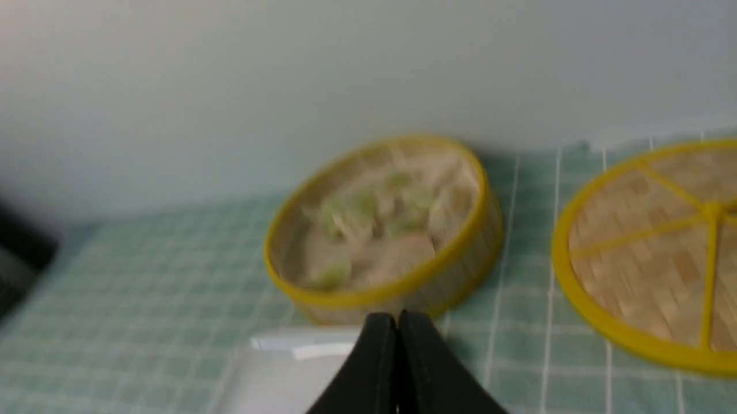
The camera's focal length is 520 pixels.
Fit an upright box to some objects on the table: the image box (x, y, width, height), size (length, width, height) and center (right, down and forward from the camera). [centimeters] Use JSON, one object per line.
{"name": "round woven basket", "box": [264, 136, 239, 188], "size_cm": [25.2, 24.7, 6.5], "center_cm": [1.3, 2.5, 58.3]}

